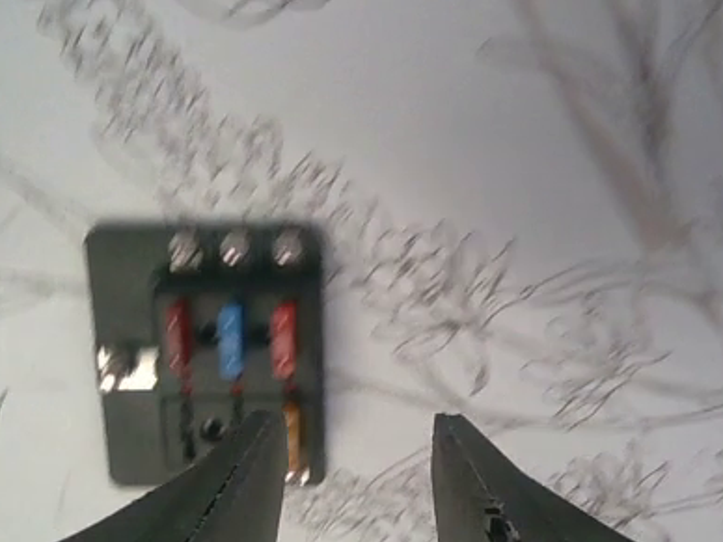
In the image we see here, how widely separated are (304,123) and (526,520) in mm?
155

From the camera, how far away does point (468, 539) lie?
0.099 meters

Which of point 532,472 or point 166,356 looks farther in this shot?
point 532,472

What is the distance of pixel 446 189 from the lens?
223mm

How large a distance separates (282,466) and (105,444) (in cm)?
12.1

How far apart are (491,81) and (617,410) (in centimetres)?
11.5

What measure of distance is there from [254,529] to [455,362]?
138mm

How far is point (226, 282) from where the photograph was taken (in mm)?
210

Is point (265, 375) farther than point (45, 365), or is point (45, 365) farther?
point (45, 365)

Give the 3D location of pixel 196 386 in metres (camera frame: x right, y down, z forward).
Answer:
(-0.048, 0.034, 0.212)

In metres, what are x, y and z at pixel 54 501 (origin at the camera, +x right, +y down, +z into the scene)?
(-0.103, 0.078, 0.241)

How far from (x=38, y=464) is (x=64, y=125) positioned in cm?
11.0

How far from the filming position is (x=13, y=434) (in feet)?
0.772

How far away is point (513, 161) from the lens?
0.222 metres

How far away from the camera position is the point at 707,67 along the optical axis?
0.717 feet

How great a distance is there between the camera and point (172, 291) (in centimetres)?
20.7

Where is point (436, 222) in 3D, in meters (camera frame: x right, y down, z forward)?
(0.023, -0.014, 0.226)

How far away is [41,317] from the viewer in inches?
8.95

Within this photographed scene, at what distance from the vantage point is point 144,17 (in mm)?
211

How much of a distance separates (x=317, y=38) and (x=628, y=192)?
0.340ft
